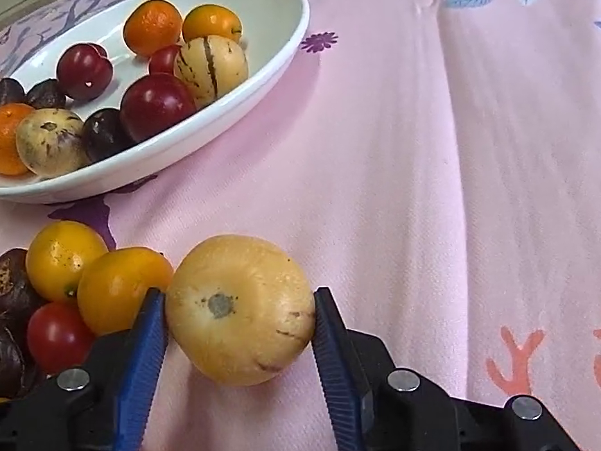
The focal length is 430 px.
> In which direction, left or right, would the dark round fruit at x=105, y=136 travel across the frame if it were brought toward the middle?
Right
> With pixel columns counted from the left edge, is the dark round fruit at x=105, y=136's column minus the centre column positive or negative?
Negative
